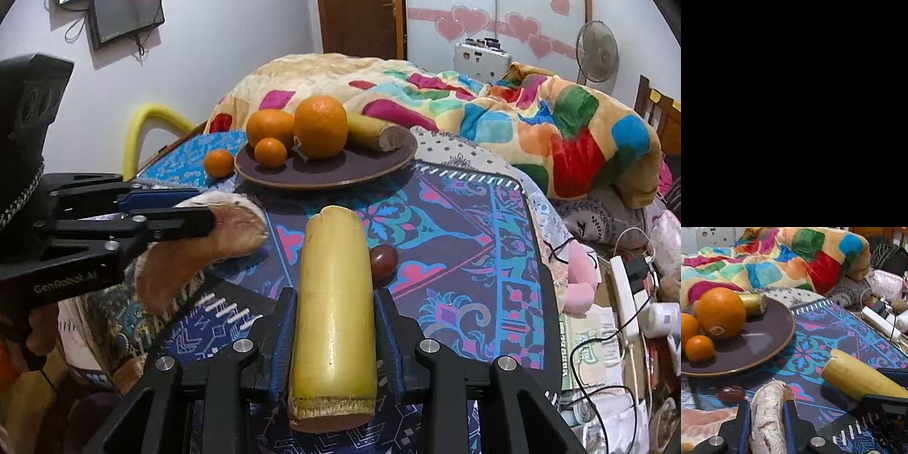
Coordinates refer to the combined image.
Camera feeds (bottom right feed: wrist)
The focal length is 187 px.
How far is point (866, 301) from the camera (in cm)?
74.3
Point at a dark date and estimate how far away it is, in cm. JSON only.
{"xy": [731, 394], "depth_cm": 17.7}
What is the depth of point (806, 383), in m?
0.194
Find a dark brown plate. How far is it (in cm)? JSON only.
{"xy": [764, 341], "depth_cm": 23.4}
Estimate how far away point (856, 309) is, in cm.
70.8
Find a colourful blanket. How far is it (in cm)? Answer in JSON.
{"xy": [767, 260], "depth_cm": 63.7}
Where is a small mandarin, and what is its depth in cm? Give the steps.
Location: (699, 347)
Edge pixels: (699, 335), (699, 362)
Apparent size = 362 - 335 = 27 px
Actual size ≈ 3.0 cm
Distance = focal length × actual size / apparent size = 187 × 3.0 / 27 = 20.8 cm
